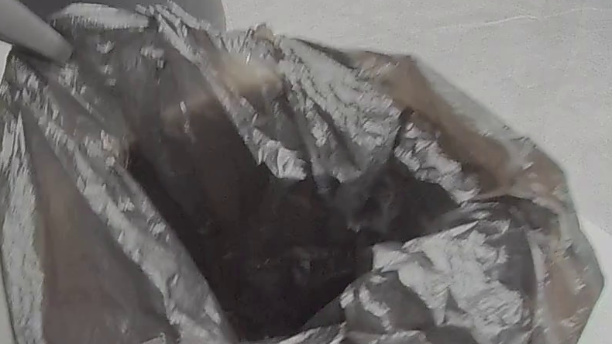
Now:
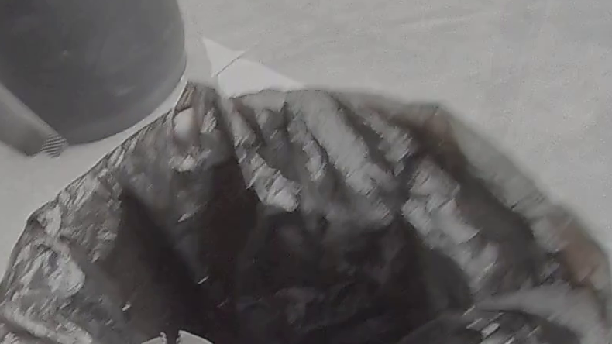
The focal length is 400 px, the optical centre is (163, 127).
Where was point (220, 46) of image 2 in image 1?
hidden
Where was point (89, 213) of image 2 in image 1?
moved
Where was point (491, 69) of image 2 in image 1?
[524, 73]
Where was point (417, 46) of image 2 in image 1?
[452, 47]
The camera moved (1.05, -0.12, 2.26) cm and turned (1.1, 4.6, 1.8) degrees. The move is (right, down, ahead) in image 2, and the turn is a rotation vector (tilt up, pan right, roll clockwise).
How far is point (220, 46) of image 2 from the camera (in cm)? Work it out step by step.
In image 1: hidden, so can't triangulate
Depth ≈ 65.0 cm
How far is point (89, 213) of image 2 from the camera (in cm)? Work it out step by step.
In image 1: it moved, so can't triangulate
Depth ≈ 18.0 cm
